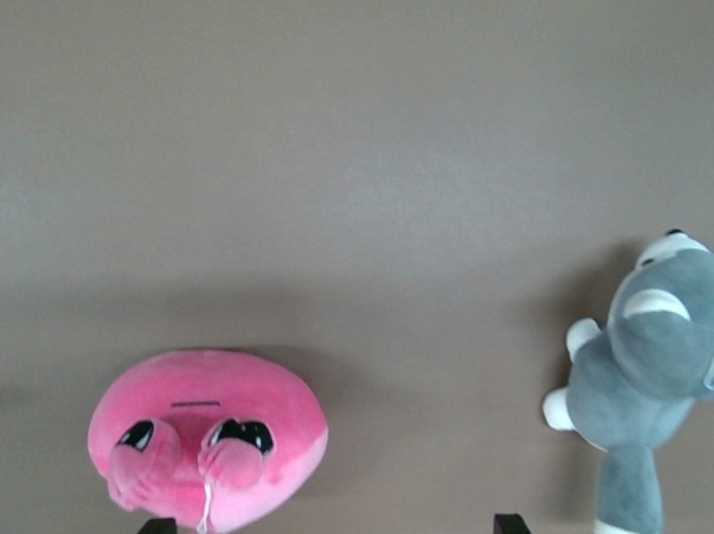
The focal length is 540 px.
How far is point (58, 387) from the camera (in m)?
0.509
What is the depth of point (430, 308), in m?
0.515
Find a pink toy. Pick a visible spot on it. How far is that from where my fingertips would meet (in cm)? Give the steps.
Where the fingertips would meet: pixel (336, 524), depth ≈ 16.4 cm
Pink toy: pixel (207, 438), depth ≈ 35.2 cm
Forward = object depth − fingertip depth = 35.2 − 16.4 = 18.8 cm
Right of the fingertips ≈ -9.7 cm
Down from the fingertips ≈ 1.1 cm
Total distance = √(forward² + right² + down²) = √(18.8² + (-9.7)² + 1.1²) = 21.2 cm
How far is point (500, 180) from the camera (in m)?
0.498
